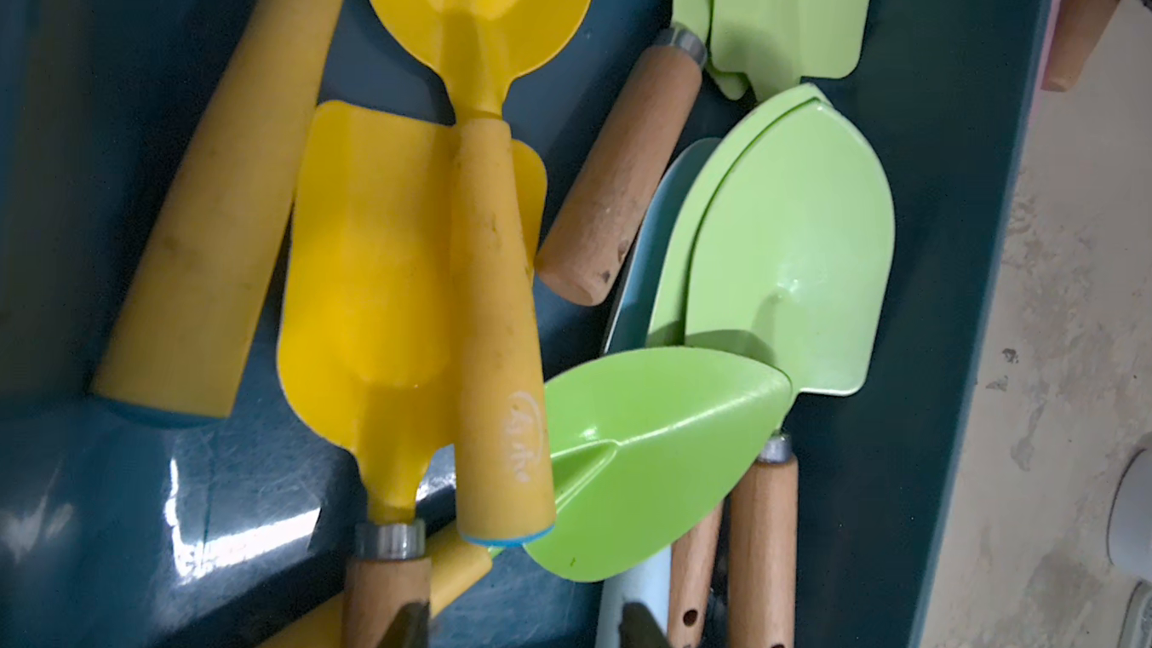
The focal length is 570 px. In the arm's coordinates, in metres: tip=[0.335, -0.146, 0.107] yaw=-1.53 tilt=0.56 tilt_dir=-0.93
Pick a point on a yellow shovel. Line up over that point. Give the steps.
Yellow shovel: pixel (359, 296)
Going straight down, the gripper lands at: (415, 416)
Gap right in the image ~ -0.012 m
Gap up in the image ~ 0.032 m
Image right, in the arm's axes = (cos(yaw), sin(yaw)) = (cos(-1.53), sin(-1.53)) = (0.041, -0.999)
Image up, in the arm's axes = (-sin(yaw), cos(yaw)) = (0.999, 0.041)
Move = gap right * image right + gap up * image up = -0.012 * (0.041, -0.999) + 0.032 * (0.999, 0.041) = (0.031, 0.013) m
Goal = tip + move = (0.335, -0.146) + (0.031, 0.013) = (0.366, -0.133) m
Distance to move = sqrt(0.031**2 + 0.013**2) = 0.034 m
Already lined up (within 0.02 m)? 0.034 >= 0.02, so no
